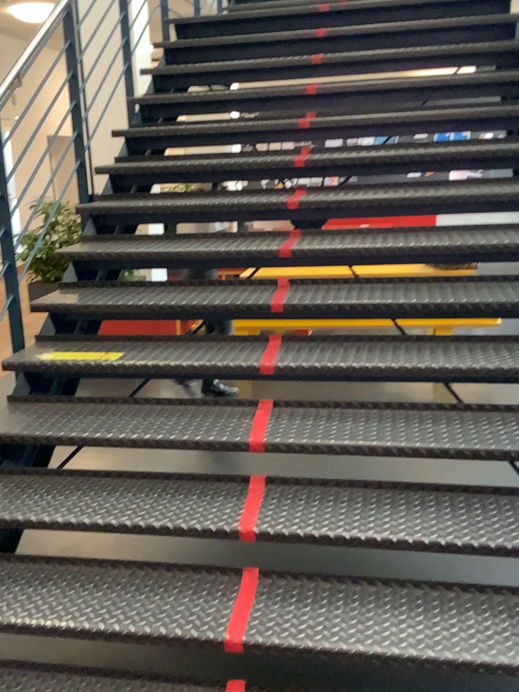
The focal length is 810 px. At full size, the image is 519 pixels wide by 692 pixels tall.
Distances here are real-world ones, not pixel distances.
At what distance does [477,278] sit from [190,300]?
3.71ft

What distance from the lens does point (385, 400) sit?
2767 mm

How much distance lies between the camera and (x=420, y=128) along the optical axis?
4029mm

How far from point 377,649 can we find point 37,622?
937 mm

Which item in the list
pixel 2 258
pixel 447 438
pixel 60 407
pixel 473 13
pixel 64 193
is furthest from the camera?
pixel 473 13

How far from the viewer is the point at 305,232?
345 centimetres

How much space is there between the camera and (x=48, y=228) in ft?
11.6

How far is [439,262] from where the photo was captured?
10.6ft

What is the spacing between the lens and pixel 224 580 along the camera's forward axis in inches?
95.6

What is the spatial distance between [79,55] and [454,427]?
2492 millimetres

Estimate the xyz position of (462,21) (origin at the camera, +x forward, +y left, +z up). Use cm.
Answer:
(455, -112, 179)

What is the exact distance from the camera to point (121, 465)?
2.75 m

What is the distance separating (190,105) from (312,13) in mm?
1102

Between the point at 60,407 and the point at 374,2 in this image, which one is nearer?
the point at 60,407

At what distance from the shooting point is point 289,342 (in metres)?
3.06

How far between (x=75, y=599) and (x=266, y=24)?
3.67 meters

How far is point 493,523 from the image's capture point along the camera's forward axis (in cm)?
235

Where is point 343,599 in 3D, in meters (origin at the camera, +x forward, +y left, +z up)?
(2.25, -0.23, -0.70)

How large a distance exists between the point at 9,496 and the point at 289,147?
7.37ft

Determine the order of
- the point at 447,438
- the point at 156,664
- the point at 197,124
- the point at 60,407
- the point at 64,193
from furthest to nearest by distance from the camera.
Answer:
1. the point at 197,124
2. the point at 64,193
3. the point at 60,407
4. the point at 447,438
5. the point at 156,664

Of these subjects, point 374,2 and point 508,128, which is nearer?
point 508,128

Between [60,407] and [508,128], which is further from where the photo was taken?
[508,128]

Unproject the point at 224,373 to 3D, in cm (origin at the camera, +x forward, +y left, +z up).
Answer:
(299, 13, -10)
